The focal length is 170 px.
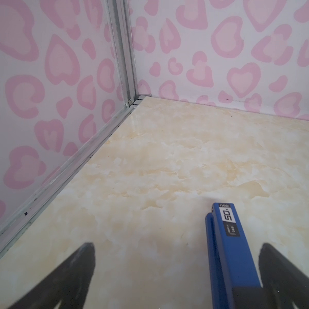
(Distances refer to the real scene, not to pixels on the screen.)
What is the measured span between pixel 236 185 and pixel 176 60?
0.32m

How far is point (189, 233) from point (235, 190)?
93 millimetres

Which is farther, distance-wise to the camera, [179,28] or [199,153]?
[179,28]

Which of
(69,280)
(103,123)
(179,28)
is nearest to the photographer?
(69,280)

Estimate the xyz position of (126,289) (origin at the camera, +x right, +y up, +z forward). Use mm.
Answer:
(-26, -120, 169)

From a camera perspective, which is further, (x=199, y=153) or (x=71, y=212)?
(x=199, y=153)

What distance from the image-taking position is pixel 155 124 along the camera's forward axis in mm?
371

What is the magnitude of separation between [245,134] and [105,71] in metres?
0.34

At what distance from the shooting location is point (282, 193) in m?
0.23

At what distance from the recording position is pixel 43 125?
314mm

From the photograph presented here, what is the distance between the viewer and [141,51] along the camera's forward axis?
44.4 centimetres

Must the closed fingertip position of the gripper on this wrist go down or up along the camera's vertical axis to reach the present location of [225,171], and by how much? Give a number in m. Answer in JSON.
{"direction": "up", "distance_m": 0.025}

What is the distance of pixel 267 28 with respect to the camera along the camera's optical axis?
0.32 meters

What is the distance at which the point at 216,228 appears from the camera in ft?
0.56

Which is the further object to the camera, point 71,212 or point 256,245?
point 71,212

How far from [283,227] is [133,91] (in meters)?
0.44

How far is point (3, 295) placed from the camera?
18.0 cm

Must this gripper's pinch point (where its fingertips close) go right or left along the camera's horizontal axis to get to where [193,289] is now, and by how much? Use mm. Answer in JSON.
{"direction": "right", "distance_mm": 27}

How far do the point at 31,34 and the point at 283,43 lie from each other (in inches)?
17.35

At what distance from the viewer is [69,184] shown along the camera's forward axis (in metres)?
0.27

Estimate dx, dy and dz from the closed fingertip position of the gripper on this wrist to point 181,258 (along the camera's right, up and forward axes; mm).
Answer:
(19, -52, 87)

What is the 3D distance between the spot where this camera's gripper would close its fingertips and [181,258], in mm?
103

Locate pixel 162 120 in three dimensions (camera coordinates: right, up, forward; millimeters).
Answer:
(19, 69, 378)

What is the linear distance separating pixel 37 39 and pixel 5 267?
0.28 meters

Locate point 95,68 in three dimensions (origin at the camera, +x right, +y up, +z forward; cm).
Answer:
(-12.4, 17.5, 39.4)

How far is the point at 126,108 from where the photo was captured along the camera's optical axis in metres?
0.51

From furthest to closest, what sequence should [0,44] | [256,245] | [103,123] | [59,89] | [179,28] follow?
[103,123] > [179,28] > [59,89] > [0,44] > [256,245]
